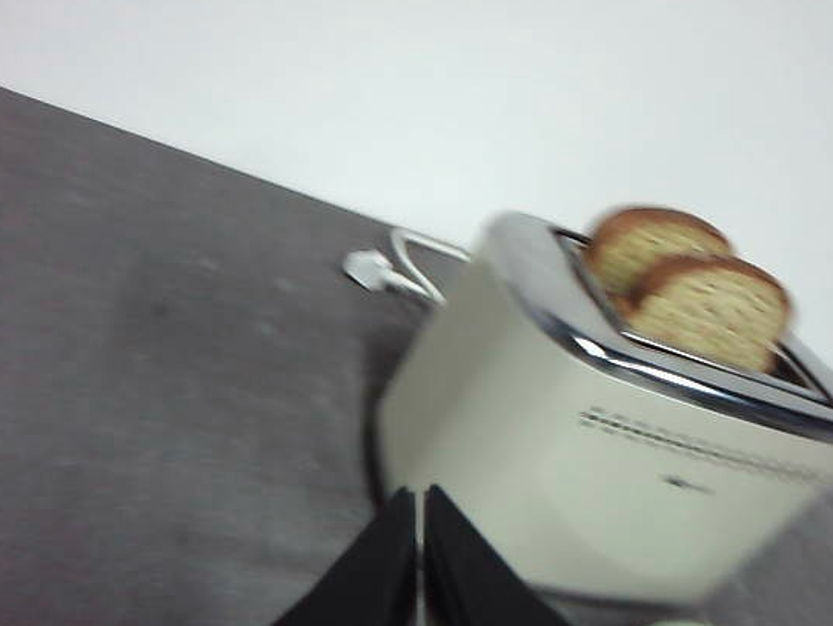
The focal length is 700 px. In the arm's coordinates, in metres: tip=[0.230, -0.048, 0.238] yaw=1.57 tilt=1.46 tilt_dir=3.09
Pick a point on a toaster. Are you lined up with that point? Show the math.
Toaster: pixel (561, 429)
Spot straight below the gripper: below the image
Gap right in the image ≈ 0.107 m
Gap up in the image ≈ 0.186 m
Image right, in the arm's axes = (cos(yaw), sin(yaw)) = (cos(1.57), sin(1.57)) = (0.001, 1.000)
Image up, in the arm's axes = (-sin(yaw), cos(yaw)) = (-1.000, 0.001)
Move = gap right × image right + gap up × image up = 0.107 × (0.001, 1.000) + 0.186 × (-1.000, 0.001) = (-0.186, 0.107) m
Target = tip + move = (0.230, -0.048) + (-0.186, 0.107) = (0.044, 0.059) m
Distance to move = √((-0.186)² + 0.107²) = 0.215 m
Lined up (within 0.02 m)? 0.215 ≥ 0.02, so no
